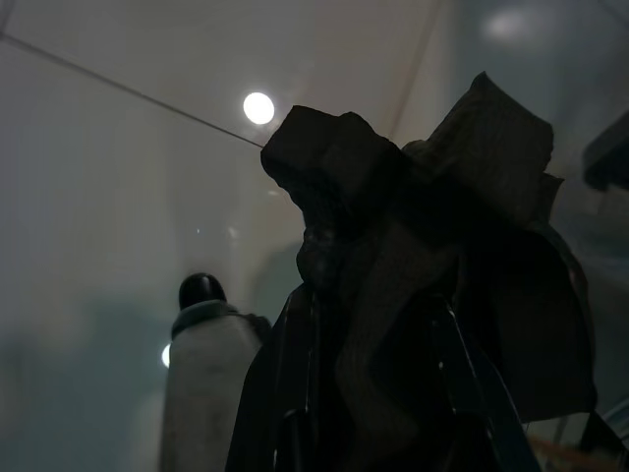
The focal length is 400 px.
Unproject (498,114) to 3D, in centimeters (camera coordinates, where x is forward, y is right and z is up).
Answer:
(7.4, 3.3, 2.2)

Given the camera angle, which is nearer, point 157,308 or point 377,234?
point 377,234

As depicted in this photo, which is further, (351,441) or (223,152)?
(223,152)

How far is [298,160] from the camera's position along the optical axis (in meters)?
0.09

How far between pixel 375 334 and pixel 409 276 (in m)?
0.01

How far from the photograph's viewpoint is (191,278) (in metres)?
0.56

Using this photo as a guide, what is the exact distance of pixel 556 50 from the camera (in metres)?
0.87

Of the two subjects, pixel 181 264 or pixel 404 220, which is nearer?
pixel 404 220

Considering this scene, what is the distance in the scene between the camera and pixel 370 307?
0.09 meters

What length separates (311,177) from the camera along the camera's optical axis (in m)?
0.09

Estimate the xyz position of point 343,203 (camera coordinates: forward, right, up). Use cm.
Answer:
(8.6, 0.5, 0.6)

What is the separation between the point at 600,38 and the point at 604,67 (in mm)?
66

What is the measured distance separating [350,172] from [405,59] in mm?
679

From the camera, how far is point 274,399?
74 mm

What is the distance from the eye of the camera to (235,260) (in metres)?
0.59

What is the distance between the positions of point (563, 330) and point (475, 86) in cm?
5.9

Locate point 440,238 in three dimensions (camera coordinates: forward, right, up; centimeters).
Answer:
(8.6, 2.6, -0.1)

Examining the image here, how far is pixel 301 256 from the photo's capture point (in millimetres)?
102

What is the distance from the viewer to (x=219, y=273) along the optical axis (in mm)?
585

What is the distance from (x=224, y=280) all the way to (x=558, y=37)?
867 millimetres
